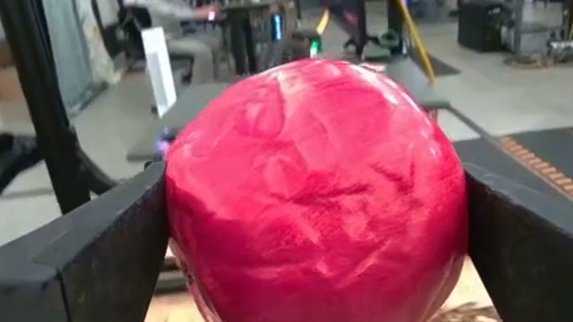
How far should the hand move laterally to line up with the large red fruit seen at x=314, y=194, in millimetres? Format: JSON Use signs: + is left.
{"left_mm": 3}
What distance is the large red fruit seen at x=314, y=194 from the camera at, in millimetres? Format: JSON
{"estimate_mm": 83}
